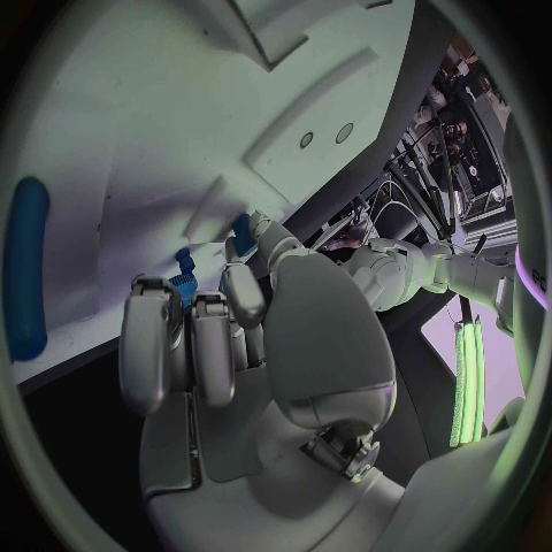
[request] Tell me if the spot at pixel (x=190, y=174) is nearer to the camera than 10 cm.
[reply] yes
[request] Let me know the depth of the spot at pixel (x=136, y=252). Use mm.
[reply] About 82 mm from the camera.
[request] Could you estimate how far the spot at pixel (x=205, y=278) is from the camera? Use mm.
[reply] About 220 mm from the camera.
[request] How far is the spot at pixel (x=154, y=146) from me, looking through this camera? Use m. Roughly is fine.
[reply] It's roughly 0.05 m from the lens.
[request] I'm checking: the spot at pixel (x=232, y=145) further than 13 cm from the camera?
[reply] no
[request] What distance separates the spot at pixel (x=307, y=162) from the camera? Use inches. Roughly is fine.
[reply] That's 5 in.
